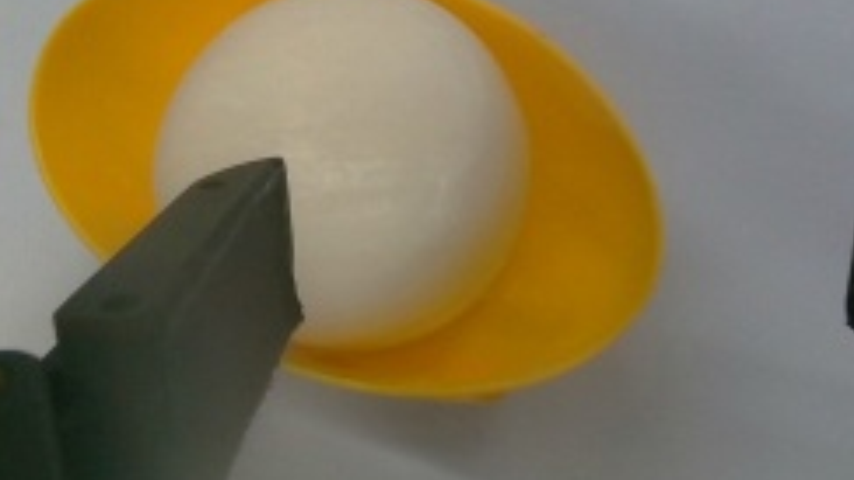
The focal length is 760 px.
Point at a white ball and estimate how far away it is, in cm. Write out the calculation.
Pixel: (348, 82)
Opposite edges: (228, 26), (485, 290)
Size in the image = sqrt((485 - 228)**2 + (290 - 26)**2) = 368 px
Physical size ~ 6.9 cm
Distance = focal length * physical size / size in the image = 760 * 6.9 / 368 = 14.2 cm
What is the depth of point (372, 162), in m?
0.12
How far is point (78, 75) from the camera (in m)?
0.16
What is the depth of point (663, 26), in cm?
19.7
